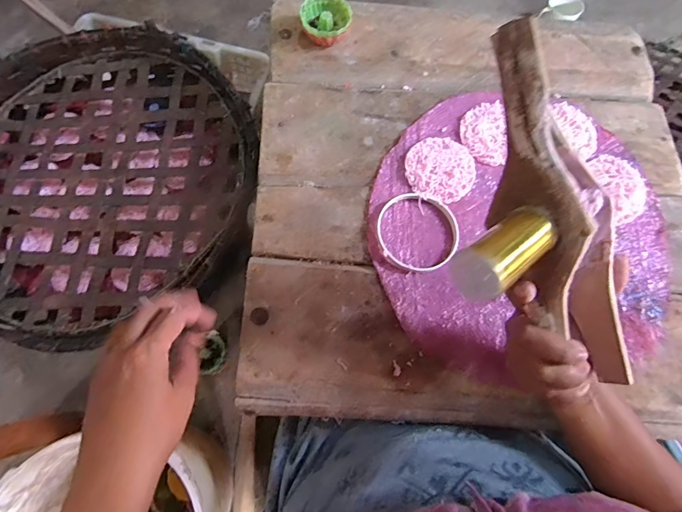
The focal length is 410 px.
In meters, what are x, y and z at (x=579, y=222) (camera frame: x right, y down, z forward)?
(0.154, -0.022, 0.263)

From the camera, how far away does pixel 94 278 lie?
1.682 feet

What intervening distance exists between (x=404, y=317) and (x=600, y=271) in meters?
0.178

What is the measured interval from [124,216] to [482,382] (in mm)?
496

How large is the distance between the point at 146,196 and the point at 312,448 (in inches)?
14.99

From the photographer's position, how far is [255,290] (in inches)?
16.56

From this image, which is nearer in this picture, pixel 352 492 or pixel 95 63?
pixel 352 492

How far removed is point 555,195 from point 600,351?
0.507ft

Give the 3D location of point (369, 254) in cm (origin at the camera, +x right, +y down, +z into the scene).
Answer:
(3.0, -0.2, 43.9)

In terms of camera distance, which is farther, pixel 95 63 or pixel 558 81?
pixel 95 63

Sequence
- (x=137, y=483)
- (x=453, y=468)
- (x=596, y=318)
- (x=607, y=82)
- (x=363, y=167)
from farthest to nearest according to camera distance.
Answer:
(x=607, y=82), (x=363, y=167), (x=453, y=468), (x=596, y=318), (x=137, y=483)

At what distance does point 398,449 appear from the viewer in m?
0.404

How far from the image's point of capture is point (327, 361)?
0.404 metres

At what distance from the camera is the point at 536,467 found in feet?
1.291

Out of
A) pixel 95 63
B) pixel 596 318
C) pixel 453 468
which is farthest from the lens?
pixel 95 63

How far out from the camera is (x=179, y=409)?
0.294 meters

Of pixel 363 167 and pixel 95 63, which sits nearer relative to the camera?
pixel 363 167

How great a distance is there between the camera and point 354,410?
0.411m

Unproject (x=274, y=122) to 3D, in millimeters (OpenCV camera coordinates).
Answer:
(-80, -160, 479)

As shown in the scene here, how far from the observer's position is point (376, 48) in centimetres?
51.2

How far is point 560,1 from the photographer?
0.885m

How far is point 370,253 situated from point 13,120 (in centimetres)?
59.2

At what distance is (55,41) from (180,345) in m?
0.535
